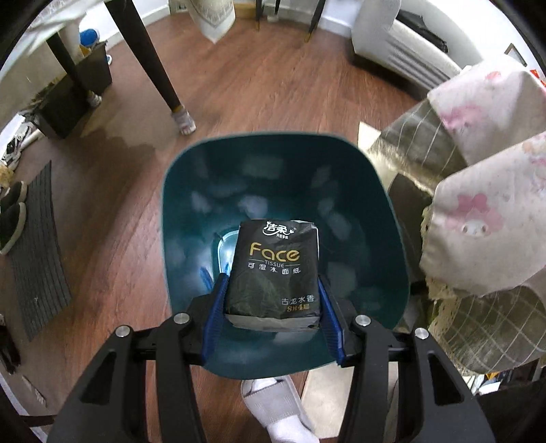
1. Camera distance of the black tissue pack @ column 275, row 273 in millimetres? Just the number.
116
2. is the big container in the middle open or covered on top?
open on top
3. How far back from the lens is the wooden floor @ column 239, row 85 in millimetres? Just the number.
609
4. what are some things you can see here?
a tissue pack, a teal bin, gripper fingers, floral fabric, a wooden floor
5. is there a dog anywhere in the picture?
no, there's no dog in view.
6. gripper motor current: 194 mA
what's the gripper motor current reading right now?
194 mA
